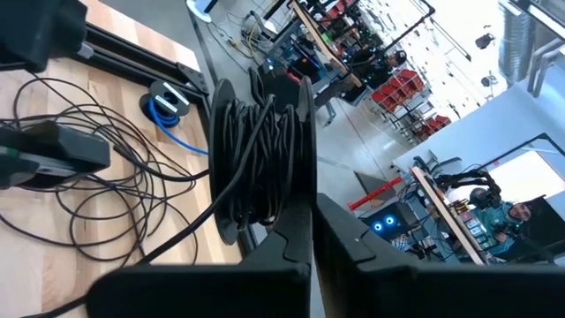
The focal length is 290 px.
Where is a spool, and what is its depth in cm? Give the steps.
Position in the image: (171, 102)
Edges: (149, 93), (179, 118)
Size in pixels = √((179 − 149)² + (118 − 93)²) = 39 px
Actual size ≈ 5.7 cm
Distance = focal length × actual size / size in pixels = 290 × 5.7 / 39 = 42.4 cm
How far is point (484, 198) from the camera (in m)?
2.59
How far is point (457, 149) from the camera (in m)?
4.63
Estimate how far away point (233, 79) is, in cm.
271.0
